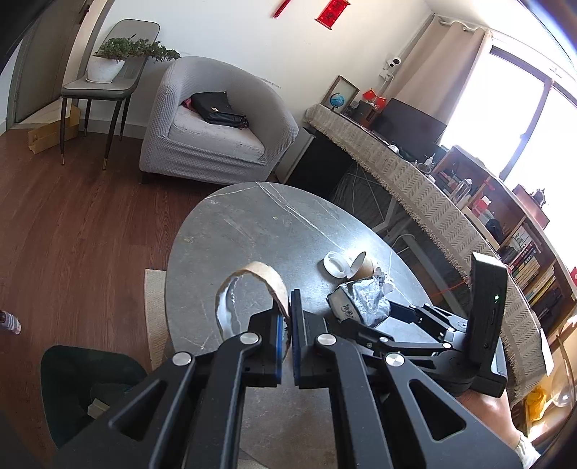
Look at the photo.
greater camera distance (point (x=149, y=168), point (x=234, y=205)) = point (x=149, y=168)
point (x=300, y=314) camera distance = 9.9 cm
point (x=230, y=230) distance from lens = 24.9 cm
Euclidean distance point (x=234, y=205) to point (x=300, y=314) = 21.7 cm
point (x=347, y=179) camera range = 179.0 cm
